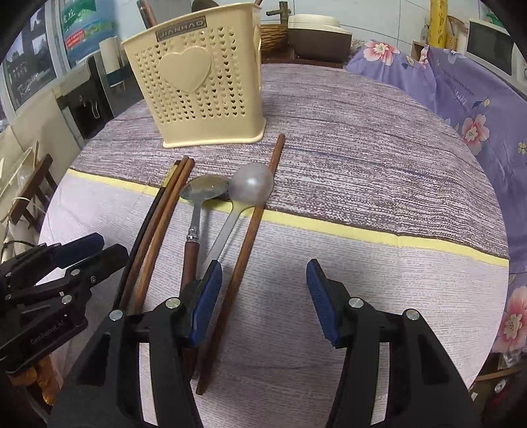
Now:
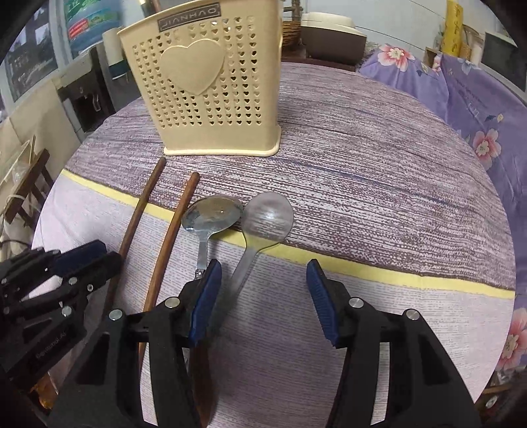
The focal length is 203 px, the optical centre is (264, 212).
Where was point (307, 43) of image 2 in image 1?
[295, 44]
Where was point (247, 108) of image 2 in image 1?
[233, 101]
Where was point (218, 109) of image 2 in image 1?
[208, 104]
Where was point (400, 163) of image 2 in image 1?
[376, 143]
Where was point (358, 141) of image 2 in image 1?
[336, 126]
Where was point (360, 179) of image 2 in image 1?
[336, 156]
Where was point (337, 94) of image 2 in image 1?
[320, 89]
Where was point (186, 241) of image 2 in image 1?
[183, 212]
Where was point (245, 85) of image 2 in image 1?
[230, 82]
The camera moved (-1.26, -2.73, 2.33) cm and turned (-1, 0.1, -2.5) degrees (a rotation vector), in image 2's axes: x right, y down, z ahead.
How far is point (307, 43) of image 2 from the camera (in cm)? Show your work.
In image 1: (295, 44)
Lens distortion: too large to triangulate
Estimated depth ≈ 49.5 cm
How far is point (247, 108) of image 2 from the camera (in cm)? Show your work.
In image 1: (233, 101)
Lens distortion: too large to triangulate
Estimated depth ≈ 15.8 cm
